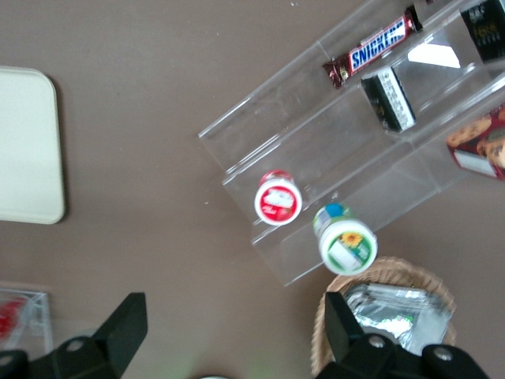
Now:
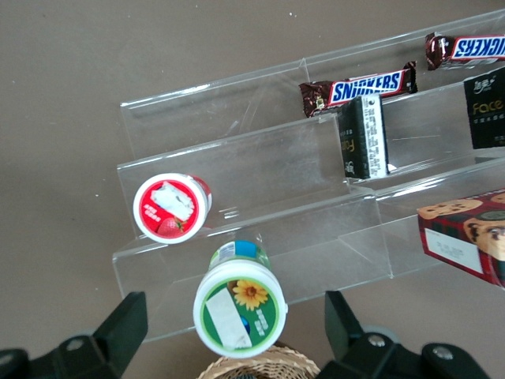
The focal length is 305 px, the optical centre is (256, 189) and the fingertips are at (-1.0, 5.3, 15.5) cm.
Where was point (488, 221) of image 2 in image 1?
[491, 143]
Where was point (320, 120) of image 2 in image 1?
[350, 93]
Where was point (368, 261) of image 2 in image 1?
[419, 186]
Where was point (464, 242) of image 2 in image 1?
[480, 159]
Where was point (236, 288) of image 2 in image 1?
[342, 239]
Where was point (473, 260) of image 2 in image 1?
[489, 170]
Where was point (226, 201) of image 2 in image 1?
[303, 178]
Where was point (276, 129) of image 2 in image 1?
[320, 113]
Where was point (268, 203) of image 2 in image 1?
[333, 168]
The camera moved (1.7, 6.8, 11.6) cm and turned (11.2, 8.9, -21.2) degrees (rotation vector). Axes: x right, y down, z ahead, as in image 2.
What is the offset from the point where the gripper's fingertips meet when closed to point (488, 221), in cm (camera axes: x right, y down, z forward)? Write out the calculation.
Match in image 1: (491, 143)
Lens distortion: small
With the camera's turn undone = (491, 143) rotated by (-11.2, -8.9, 21.2) degrees = (417, 276)
Shift in x = 417 - 488 = -71 px
Pixels from centre = 417 - 256 = 161 px
Depth = (focal length × move right - pixels from centre × move ahead) / shift = (305 × 1.7 - 161 × 11.6) / (-71) = (518.5 - 1867.6) / (-71) = -1349.1 / (-71) = 19.0 cm
Right of the camera = (x - centre x) × depth / focal length = (488 - 256) × 19.0 / 305 = 14.5 cm
Down from the camera = (y - centre y) × depth / focal length = (221 - 189) × 19.0 / 305 = 2.0 cm
From the fingertips = (right, down, depth) - fingertips = (14.5, 2.0, 19.0) - (-1.0, 5.3, 15.5) = (15.5, -3.3, 3.5) cm
Is that point where the fingertips would close? no
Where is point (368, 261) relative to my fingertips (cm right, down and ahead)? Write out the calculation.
Match in image 1: (419, 186)
Lens distortion: small
With the camera's turn undone = (419, 186) rotated by (-11.2, -8.9, 21.2) degrees = (347, 293)
Shift in y = 293 - 261 = 32 px
Pixels from centre = 293 - 189 = 104 px
Depth = (focal length × move down - pixels from centre × move ahead) / shift = (305 × 6.8 - 104 × 11.6) / 32 = (2074 - 1206.4) / 32 = 867.6 / 32 = 27.1 cm
Right of the camera = (x - centre x) × depth / focal length = (368 - 256) × 27.1 / 305 = 10.0 cm
Down from the camera = (y - centre y) × depth / focal length = (261 - 189) × 27.1 / 305 = 6.4 cm
From the fingertips = (right, down, depth) - fingertips = (10.0, 6.4, 27.1) - (-1.0, 5.3, 15.5) = (11.0, 1.1, 11.6) cm
Is that point where the fingertips would close? no
